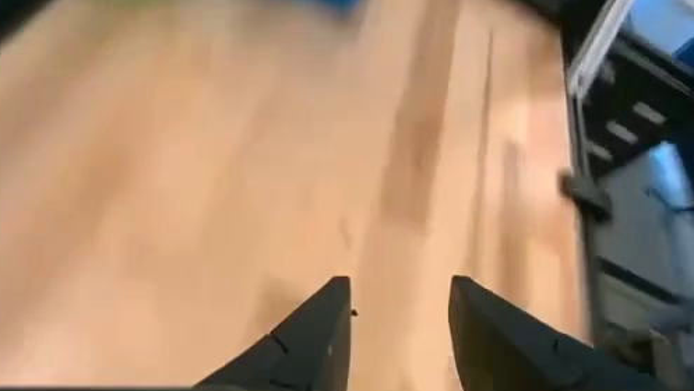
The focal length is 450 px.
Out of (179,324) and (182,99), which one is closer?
(179,324)

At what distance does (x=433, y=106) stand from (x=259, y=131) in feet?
0.518

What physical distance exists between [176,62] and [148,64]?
18 mm

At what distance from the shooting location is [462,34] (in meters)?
0.460

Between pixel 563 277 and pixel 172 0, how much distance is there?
350 millimetres

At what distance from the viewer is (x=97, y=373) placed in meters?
0.196

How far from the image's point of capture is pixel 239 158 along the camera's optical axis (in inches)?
11.07

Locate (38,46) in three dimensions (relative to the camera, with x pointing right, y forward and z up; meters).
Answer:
(-0.177, 0.269, 0.085)

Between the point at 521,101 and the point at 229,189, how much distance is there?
306 mm

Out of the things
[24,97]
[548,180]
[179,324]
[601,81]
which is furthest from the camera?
[601,81]

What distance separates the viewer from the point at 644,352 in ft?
0.923

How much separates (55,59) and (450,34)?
1.098 ft

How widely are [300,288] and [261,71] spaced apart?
0.161 m

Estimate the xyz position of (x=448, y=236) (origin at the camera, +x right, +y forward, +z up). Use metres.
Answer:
(0.071, 0.314, -0.029)

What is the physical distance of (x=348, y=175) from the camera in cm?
30.8

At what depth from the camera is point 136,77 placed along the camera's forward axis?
283 millimetres

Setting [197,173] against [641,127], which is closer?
[197,173]

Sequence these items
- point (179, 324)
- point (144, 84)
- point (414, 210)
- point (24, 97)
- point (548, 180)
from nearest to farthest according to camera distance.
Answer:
point (179, 324)
point (24, 97)
point (144, 84)
point (414, 210)
point (548, 180)

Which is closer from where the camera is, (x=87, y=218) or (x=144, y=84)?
(x=87, y=218)

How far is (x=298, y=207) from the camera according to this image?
0.279 m

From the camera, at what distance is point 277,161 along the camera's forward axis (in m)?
0.291

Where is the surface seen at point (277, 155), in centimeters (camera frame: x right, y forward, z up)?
(-4.4, 29.3, 2.5)

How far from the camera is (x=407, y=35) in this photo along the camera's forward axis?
1.374 ft
